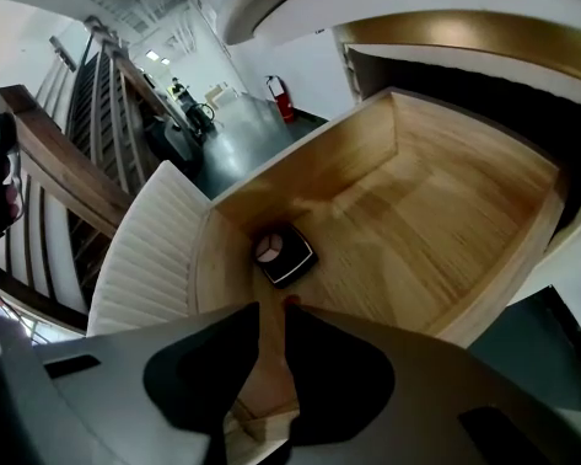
Depth of pixel [154, 143] from the viewer?
=> about 140 centimeters
Quick one: pixel [124, 111] or pixel [319, 89], which is farther out from the camera?
=> pixel [124, 111]
Depth estimate for pixel [297, 96], please.
=> about 129 centimeters
How far is pixel [299, 116] to pixel [211, 185]?
=> about 106 centimeters
Is pixel [281, 144] more distant from the camera than 67 centimeters? Write 1 for yes and 0 for no.
=> 1
Could you tell me how far apart pixel [124, 111] and pixel [319, 89] really are?
=> about 183 centimeters
How far is pixel [281, 144] from pixel [154, 143]?
=> about 126 centimeters
